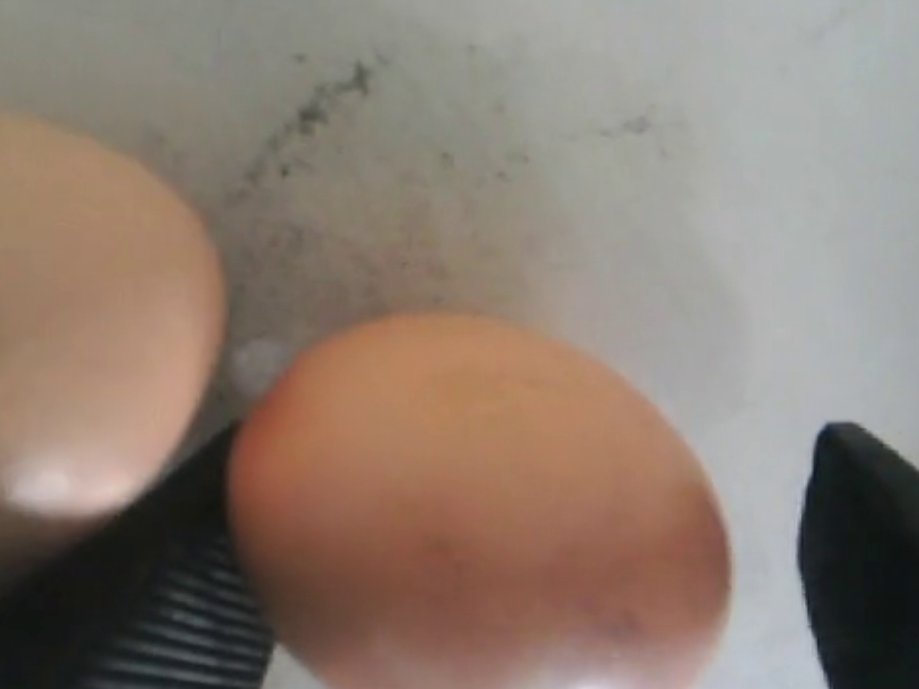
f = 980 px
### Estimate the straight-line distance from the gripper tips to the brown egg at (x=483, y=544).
1.3 inches

